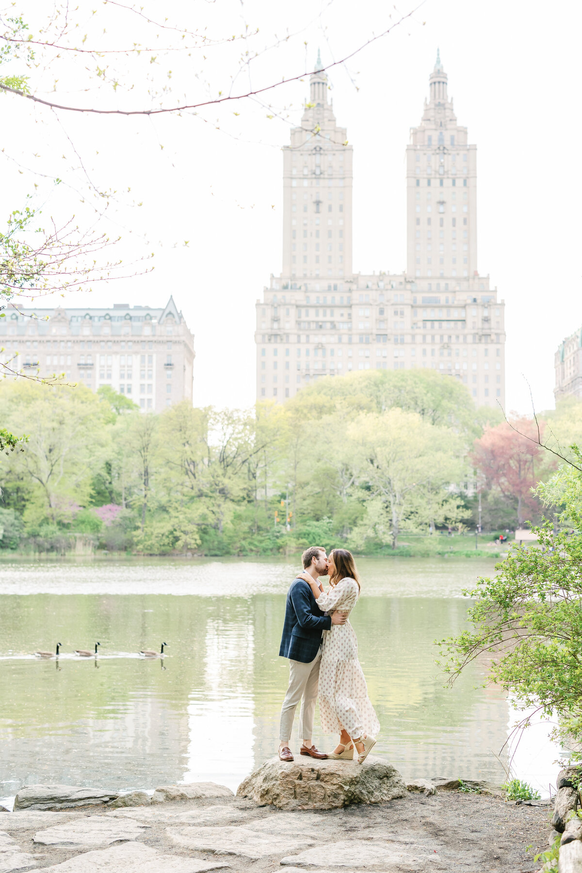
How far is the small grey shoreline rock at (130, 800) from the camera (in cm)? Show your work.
Endpoints: (110, 803), (151, 800)
Actual size ≈ 34.9 cm
Size in the image = sqrt((151 - 110)^2 + (803 - 800)^2) = 41 px
Focal length ≈ 810 px
Depth = focal length * actual size / size in the image = 810 * 34.9 / 41 = 689.5 cm
